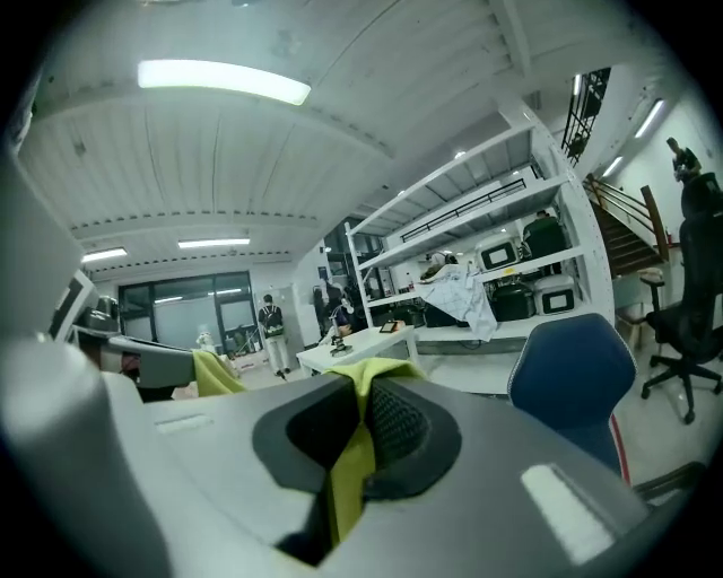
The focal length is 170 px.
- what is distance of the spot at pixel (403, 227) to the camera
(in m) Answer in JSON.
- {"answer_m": 2.10}
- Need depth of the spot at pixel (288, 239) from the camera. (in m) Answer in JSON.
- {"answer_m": 3.75}
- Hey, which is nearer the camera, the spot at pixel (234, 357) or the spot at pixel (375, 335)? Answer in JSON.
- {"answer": "spot at pixel (375, 335)"}
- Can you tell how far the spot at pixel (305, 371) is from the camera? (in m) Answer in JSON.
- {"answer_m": 1.21}
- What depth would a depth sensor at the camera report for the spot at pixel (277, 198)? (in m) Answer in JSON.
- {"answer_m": 2.27}
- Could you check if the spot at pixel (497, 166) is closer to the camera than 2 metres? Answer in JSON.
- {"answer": true}
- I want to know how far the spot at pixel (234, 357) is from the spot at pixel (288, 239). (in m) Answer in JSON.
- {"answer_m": 3.04}
